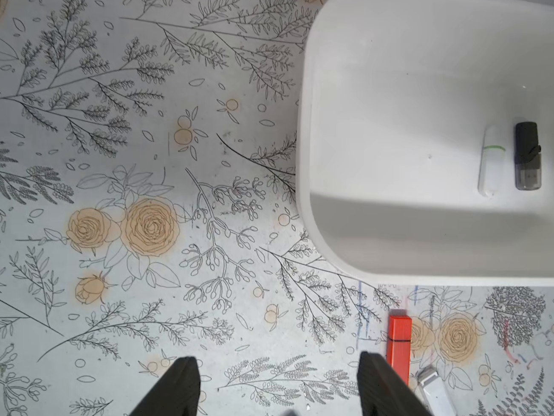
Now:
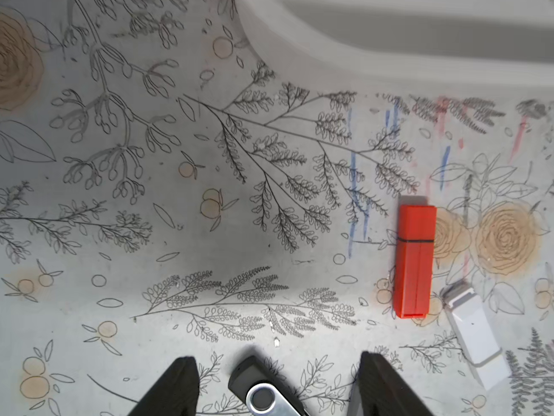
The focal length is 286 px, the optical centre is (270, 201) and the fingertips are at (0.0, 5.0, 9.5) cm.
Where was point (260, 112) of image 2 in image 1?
[304, 257]
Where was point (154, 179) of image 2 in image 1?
[237, 298]
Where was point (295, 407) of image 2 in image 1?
out of view
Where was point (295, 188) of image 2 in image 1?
[323, 304]
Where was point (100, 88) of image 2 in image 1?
[210, 243]
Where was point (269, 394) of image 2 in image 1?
out of view
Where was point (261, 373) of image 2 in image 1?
out of view
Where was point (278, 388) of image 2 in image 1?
out of view
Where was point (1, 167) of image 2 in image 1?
[147, 290]
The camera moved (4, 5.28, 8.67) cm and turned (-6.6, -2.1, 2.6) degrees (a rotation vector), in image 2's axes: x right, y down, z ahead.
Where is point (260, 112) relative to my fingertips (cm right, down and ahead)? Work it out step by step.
Match in image 1: (304, 257)
Lens distortion: small, but non-square pixels can throw off triangulation
Estimated depth ~ 13.5 cm
Right of the camera ~ -0.5 cm
Down from the camera ~ -3.9 cm
From the fingertips = (right, down, depth) - fingertips = (-0.5, -3.9, 13.5) - (0.0, 5.0, 9.5) = (-0.5, -8.9, 4.0) cm
Is that point where the fingertips would close? no
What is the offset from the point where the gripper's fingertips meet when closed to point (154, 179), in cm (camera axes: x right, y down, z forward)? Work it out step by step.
Match in image 1: (237, 298)
Lens distortion: small
With the camera's turn undone = (237, 298) rotated by (6.6, 2.1, -2.6) degrees = (252, 263)
Parallax in x = 252 - 154 = 98 px
Pixels from centre = 252 - 270 = -18 px
Depth = (focal length * move right - pixels from centre * move ahead) / parallax = (286 * 4 - (-18) * 8.67) / 98 = (1144 - (-156.06)) / 98 = 1300.06 / 98 = 13.3 cm
Right of the camera = (x - centre x) * depth / focal length = (154 - 270) * 13.3 / 286 = -5.4 cm
Down from the camera = (y - centre y) * depth / focal length = (179 - 201) * 13.3 / 286 = -1.0 cm
From the fingertips = (right, down, depth) - fingertips = (-5.4, -1.0, 13.3) - (0.0, 5.0, 9.5) = (-5.4, -6.0, 3.8) cm
Is that point where the fingertips would close? no
